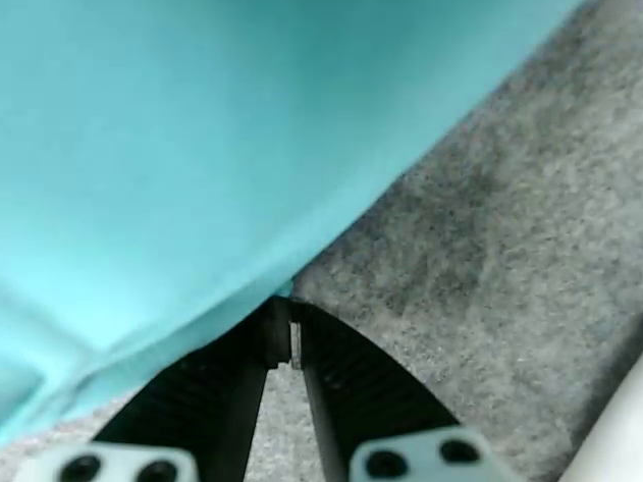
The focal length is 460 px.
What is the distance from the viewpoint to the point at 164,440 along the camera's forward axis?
0.261ft

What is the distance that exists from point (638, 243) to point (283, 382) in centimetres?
10.1

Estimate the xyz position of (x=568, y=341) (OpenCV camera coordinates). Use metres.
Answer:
(0.068, 0.028, 0.132)

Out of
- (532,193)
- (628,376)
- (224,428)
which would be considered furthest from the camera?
(628,376)

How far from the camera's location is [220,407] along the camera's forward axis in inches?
3.45

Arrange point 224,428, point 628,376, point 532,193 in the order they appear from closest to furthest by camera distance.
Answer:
point 224,428 → point 532,193 → point 628,376

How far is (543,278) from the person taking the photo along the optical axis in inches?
4.82

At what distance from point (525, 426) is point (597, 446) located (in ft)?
0.083

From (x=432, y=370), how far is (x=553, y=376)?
0.115 feet

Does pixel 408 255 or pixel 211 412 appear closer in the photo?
pixel 211 412

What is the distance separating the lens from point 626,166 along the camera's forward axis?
0.354 ft

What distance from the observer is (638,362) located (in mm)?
135

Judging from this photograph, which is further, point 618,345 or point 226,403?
point 618,345

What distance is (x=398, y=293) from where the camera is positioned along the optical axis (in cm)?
12.5

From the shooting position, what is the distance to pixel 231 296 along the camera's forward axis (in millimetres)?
133

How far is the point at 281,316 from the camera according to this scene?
4.60 inches

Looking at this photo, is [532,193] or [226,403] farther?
[532,193]

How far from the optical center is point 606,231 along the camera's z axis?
4.56 inches

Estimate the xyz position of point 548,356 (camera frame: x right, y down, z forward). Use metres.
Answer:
(0.064, 0.032, 0.134)

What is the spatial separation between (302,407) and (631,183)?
4.13 inches

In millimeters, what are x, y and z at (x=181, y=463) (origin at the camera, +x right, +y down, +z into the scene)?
(-22, 34, 72)

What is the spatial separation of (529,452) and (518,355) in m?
0.038
